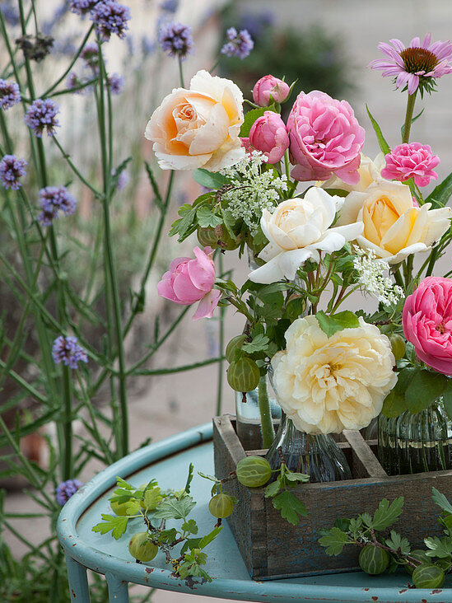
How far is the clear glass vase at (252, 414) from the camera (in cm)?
187.0
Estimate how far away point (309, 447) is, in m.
1.767
